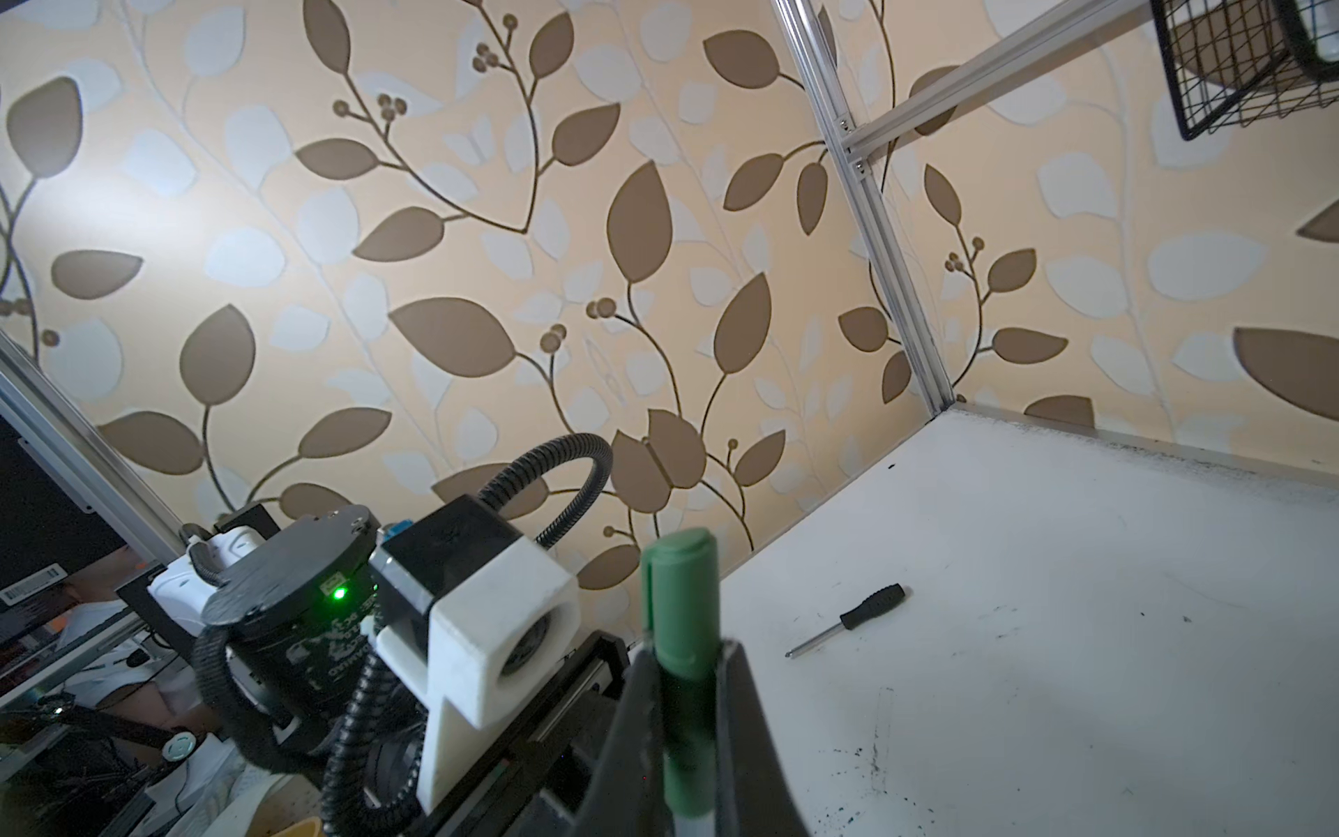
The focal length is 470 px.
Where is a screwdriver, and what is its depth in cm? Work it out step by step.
Position in the image: (881, 602)
Opposite edges: (785, 656), (903, 589)
Span in pixels = √((903 - 785)² + (656 - 589)²) = 136 px
Physical span ≈ 14.6 cm
Distance from the camera = focal length × physical span / span in pixels = 470 × 14.6 / 136 = 50.5 cm
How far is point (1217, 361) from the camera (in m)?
0.447
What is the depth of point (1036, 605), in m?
0.433
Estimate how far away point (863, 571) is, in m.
0.576
